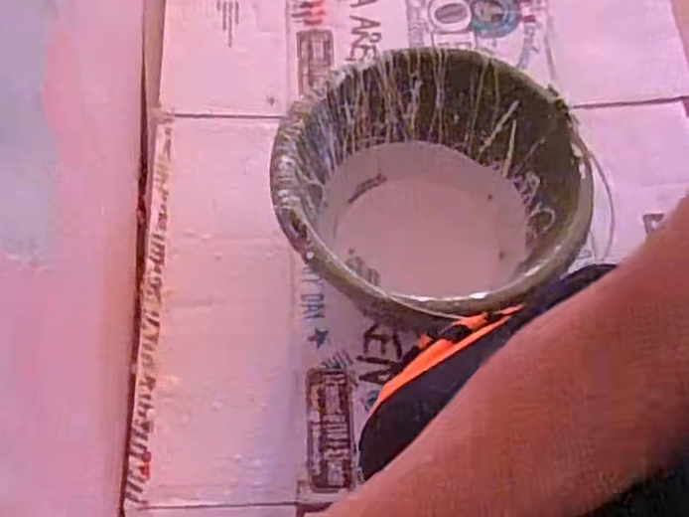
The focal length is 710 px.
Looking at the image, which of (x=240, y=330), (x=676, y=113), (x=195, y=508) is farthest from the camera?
(x=676, y=113)

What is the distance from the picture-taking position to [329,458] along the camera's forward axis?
0.590m

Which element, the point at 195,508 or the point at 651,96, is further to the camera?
the point at 651,96

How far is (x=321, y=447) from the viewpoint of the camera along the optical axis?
0.594 metres

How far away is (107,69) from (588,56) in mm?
509

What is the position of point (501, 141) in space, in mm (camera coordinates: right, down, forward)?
(139, -103, 626)

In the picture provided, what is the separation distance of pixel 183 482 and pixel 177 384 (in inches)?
3.24

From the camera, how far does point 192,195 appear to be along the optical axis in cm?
70.0

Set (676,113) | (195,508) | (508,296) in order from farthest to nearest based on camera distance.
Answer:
(676,113), (195,508), (508,296)

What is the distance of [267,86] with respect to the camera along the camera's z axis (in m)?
0.758

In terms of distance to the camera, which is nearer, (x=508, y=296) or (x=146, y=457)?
(x=508, y=296)

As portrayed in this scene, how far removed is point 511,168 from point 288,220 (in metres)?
0.226

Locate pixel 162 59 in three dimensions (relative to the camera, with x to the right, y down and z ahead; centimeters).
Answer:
(-19.0, -20.8, 74.1)

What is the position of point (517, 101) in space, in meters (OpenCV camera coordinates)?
(0.144, -0.130, 0.591)

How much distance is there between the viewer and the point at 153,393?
605mm

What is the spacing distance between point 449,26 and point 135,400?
521 millimetres

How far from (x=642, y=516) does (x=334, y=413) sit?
0.298 metres

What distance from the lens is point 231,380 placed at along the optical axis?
615mm

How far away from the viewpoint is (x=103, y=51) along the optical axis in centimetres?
68.9

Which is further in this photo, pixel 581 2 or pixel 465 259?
pixel 581 2

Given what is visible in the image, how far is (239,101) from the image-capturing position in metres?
0.744

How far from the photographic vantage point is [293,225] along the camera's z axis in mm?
503

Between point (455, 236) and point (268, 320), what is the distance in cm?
19.5
